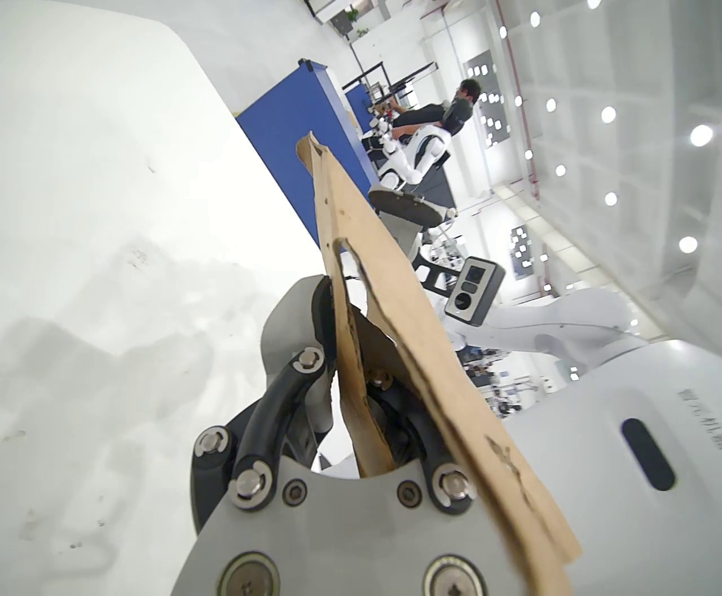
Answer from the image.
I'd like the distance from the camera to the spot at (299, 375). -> 87 mm.
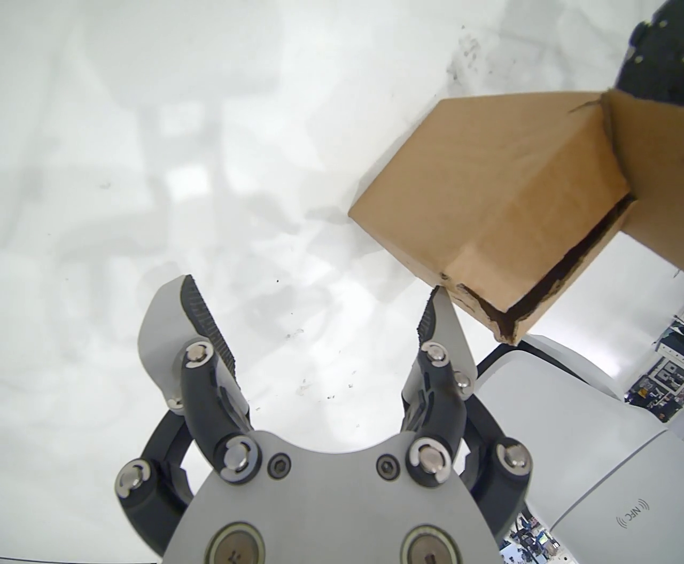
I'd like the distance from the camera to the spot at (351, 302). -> 186 mm.
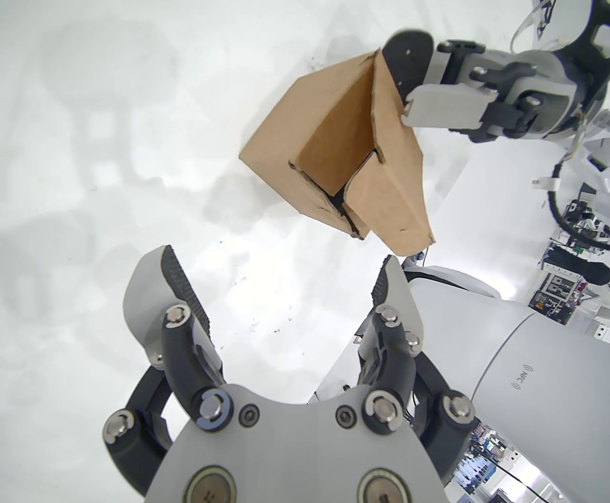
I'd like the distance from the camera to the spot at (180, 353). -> 67 mm.
